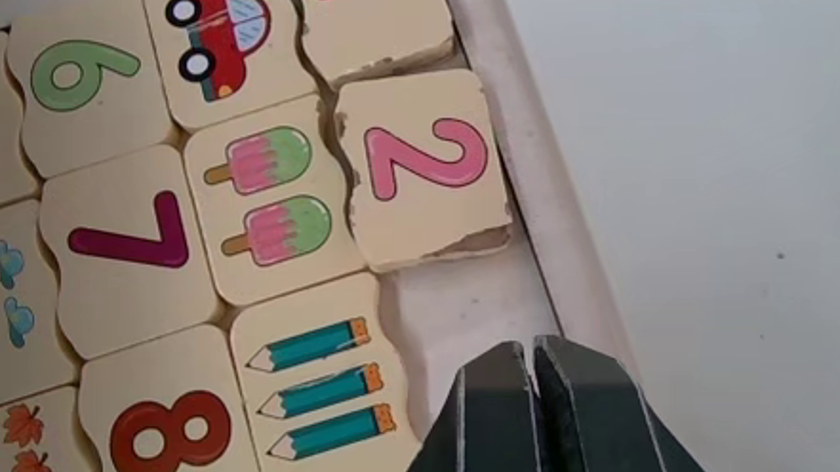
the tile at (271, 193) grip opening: 3cm
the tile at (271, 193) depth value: 14cm
